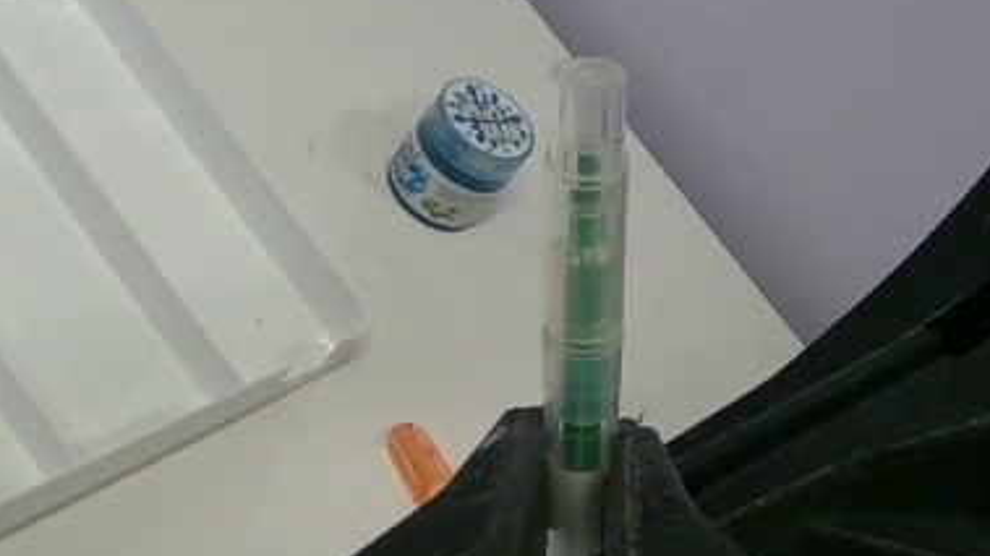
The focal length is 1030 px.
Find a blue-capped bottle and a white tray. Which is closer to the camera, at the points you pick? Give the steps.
Blue-capped bottle: pixel (468, 147), depth ≈ 58.4 cm
White tray: pixel (50, 278), depth ≈ 46.0 cm
Comparison: 46.0 < 58.4
Closer to the camera: white tray
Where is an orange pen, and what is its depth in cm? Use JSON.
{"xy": [408, 447], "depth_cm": 52.0}
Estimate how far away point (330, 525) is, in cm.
48.1
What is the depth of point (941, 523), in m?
0.164
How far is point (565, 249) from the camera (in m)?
0.117
